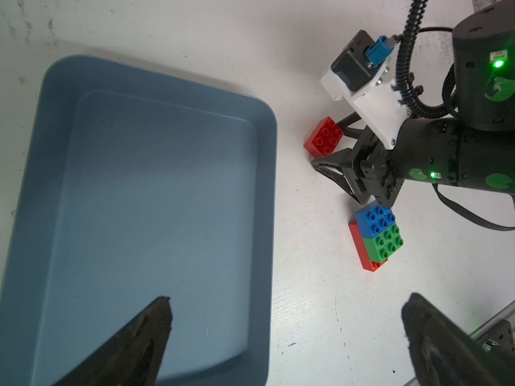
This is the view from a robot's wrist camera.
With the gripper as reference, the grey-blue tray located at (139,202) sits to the left.
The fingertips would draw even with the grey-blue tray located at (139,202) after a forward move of one hundred twenty-three millimetres.
